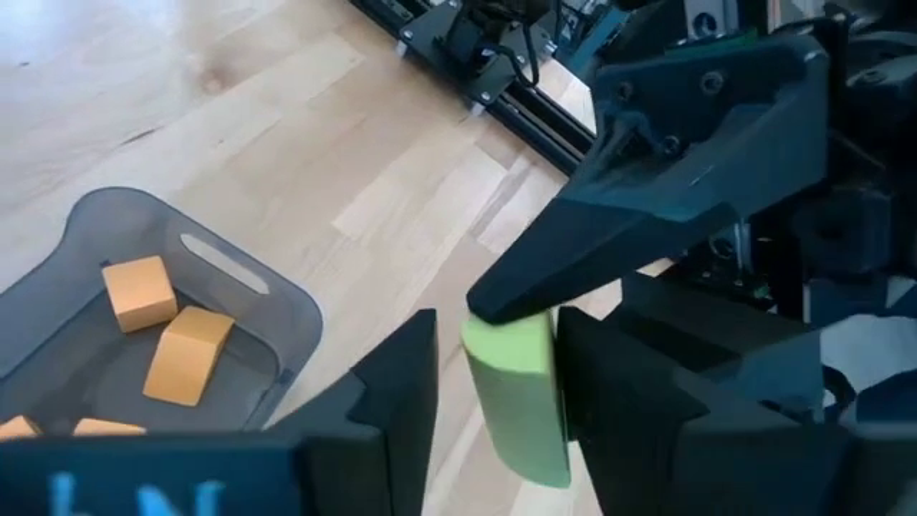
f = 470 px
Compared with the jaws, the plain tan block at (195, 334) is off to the left.
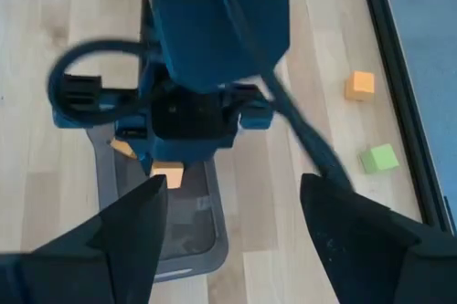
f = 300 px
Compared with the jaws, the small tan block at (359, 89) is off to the right.
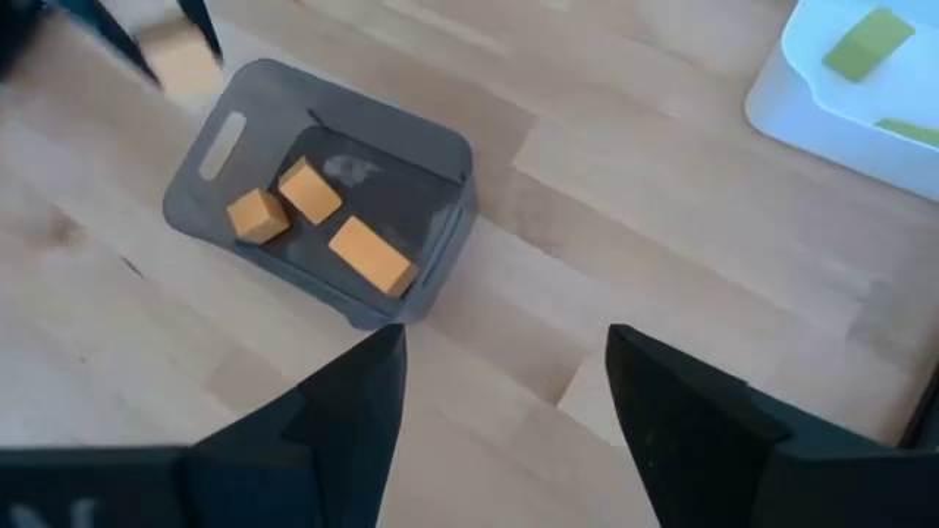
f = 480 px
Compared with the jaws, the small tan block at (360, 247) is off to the left.
